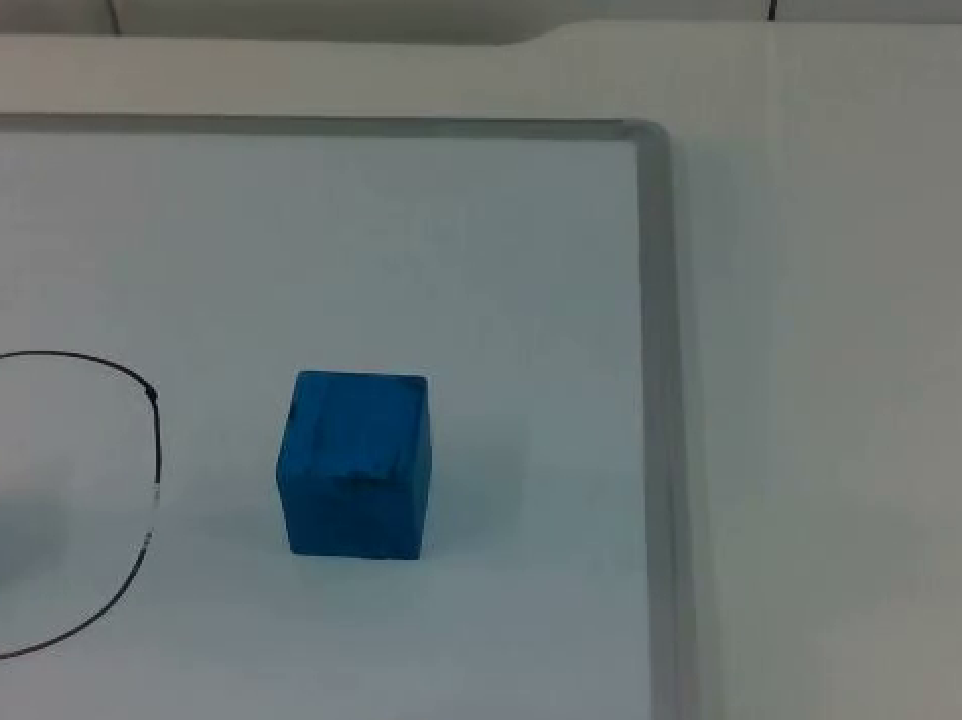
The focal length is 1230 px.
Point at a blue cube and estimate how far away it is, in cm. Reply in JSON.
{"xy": [356, 441], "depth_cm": 43.9}
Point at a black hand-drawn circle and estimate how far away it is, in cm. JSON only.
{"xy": [35, 353], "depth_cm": 54.8}
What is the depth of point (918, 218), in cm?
59.2
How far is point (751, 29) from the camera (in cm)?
70.4
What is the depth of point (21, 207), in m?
0.615
